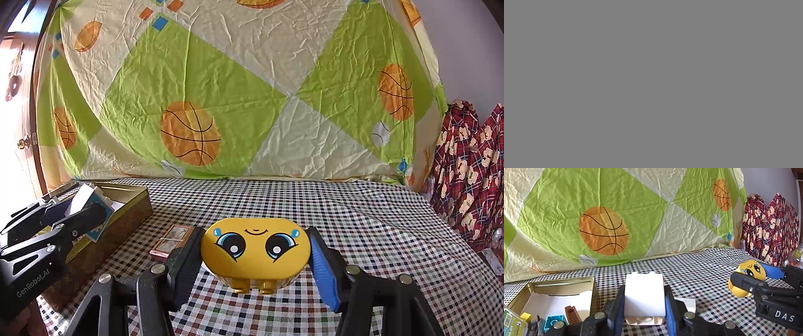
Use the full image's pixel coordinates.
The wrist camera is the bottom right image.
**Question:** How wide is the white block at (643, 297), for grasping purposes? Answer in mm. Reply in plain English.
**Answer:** It's about 31 millimetres across.

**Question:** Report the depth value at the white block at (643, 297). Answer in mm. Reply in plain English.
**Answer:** The camera is 101 millimetres from the white block at (643, 297).

